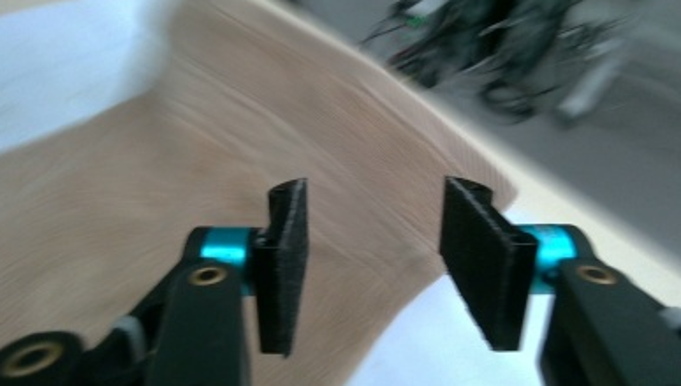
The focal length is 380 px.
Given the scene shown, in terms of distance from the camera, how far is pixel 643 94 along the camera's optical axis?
4.850ft

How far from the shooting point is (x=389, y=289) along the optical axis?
0.829ft

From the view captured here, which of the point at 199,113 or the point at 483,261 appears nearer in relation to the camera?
the point at 483,261

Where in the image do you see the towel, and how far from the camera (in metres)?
(183, 161), 0.312 metres

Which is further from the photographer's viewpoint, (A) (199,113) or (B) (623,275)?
(A) (199,113)

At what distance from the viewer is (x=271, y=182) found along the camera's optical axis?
302 millimetres

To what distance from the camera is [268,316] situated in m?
0.079

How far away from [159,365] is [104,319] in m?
0.224

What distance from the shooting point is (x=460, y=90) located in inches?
56.33

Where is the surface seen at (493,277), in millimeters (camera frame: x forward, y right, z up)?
(79, 32, -17)

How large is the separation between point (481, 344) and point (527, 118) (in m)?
1.301

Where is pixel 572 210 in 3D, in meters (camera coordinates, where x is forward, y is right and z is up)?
(0.308, 0.187, -0.014)

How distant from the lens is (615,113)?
54.99 inches

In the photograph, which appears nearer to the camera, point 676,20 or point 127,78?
point 127,78

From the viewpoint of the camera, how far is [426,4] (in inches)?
59.50

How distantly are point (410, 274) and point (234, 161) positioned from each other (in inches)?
6.57

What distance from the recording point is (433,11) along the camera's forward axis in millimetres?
1489

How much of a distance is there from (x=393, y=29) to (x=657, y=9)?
1.186 metres
